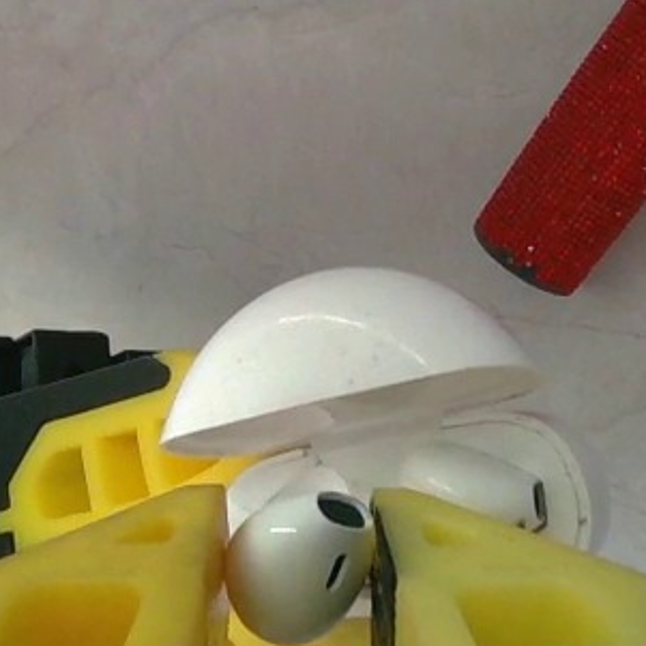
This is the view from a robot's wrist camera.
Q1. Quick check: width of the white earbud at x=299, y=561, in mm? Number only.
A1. 14

